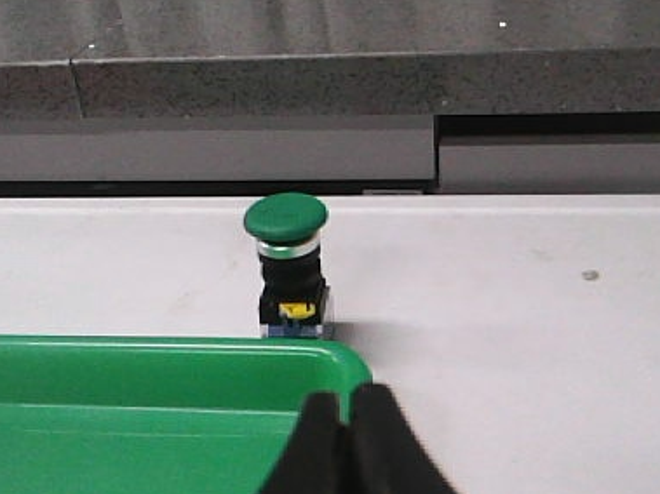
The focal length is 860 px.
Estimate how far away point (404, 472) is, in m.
0.089
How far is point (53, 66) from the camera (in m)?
0.538
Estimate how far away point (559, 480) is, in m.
0.339
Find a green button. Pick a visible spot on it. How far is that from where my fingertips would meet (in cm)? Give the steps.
Where the fingertips would meet: pixel (361, 454), depth ≈ 11.7 cm
Green button: pixel (284, 218), depth ≈ 38.4 cm
Forward = object depth − fingertip depth = 38.4 − 11.7 = 26.7 cm
Right of the fingertips ≈ -2.7 cm
Down from the fingertips ≈ -3.3 cm
Distance = √(forward² + right² + down²) = √(26.7² + (-2.7)² + (-3.3)²) = 27.0 cm
